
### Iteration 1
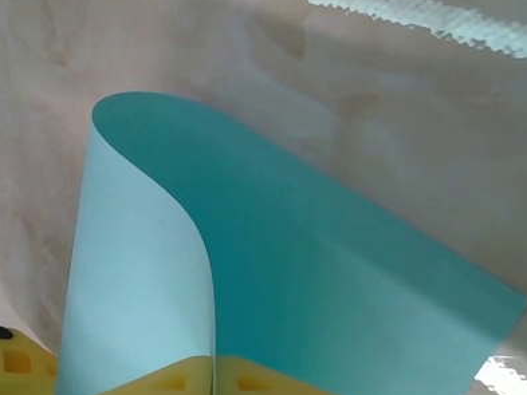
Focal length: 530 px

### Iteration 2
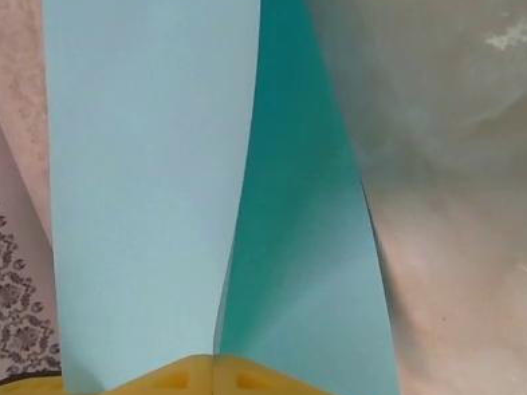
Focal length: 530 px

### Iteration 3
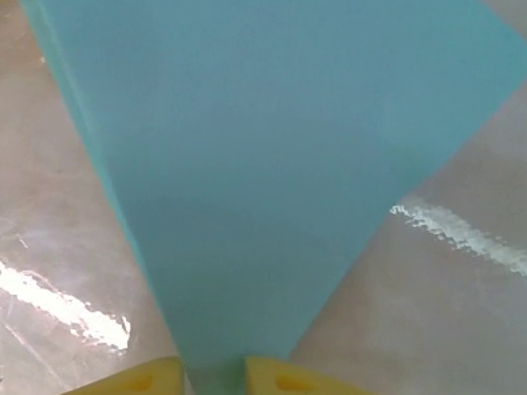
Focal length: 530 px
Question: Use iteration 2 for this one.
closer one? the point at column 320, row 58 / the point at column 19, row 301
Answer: Measured from the camera, the closer of the point at column 320, row 58 and the point at column 19, row 301 is the point at column 320, row 58.

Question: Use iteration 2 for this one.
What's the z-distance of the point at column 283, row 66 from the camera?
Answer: Seen from the camera, the point at column 283, row 66 lies at a depth of 133 mm.

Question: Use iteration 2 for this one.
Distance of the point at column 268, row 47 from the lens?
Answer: The point at column 268, row 47 has a depth from the camera of 135 mm.

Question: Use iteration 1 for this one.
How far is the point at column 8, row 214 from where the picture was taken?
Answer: By my estimate, the point at column 8, row 214 is 209 mm from the camera.

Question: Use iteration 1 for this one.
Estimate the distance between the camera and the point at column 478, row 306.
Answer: From where the picture was taken, the point at column 478, row 306 is about 97 mm away.

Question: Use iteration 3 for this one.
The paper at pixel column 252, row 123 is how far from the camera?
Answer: The camera is separated from the paper at pixel column 252, row 123 by 95 mm.

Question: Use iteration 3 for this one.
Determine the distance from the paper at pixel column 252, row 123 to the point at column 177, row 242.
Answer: A straight line from the paper at pixel column 252, row 123 to the point at column 177, row 242 would be 27 mm long.

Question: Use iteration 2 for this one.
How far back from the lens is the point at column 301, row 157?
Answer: The point at column 301, row 157 sits 139 mm from the camera.

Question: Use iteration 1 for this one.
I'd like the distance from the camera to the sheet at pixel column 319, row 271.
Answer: The camera is separated from the sheet at pixel column 319, row 271 by 111 mm.

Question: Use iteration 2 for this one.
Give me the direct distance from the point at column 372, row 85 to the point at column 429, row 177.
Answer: As the crow flies, the point at column 372, row 85 to the point at column 429, row 177 is 22 mm.

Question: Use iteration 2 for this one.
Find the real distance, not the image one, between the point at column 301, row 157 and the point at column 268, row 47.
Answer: The point at column 268, row 47 lies at a distance from the point at column 301, row 157 of about 29 mm.

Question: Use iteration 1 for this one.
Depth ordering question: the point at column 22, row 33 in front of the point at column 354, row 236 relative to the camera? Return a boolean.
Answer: False

